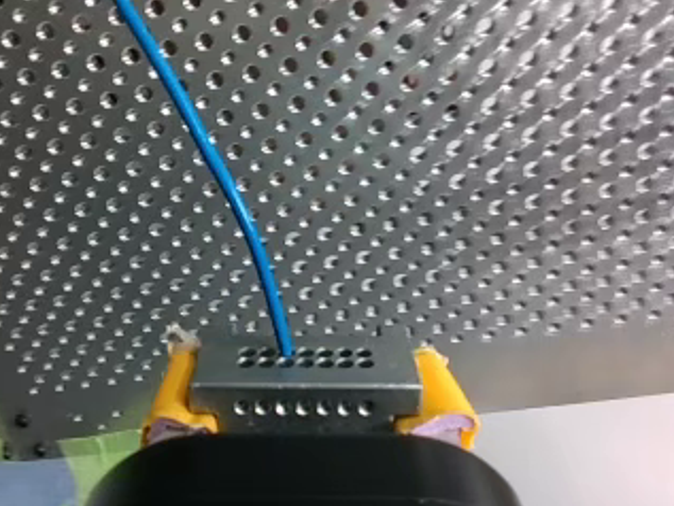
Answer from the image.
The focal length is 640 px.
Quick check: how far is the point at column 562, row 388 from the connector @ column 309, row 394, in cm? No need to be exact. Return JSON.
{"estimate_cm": 37}

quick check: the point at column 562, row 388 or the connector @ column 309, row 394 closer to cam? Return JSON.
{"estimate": "connector @ column 309, row 394"}

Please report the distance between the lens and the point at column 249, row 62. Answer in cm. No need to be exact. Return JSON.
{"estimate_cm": 34}

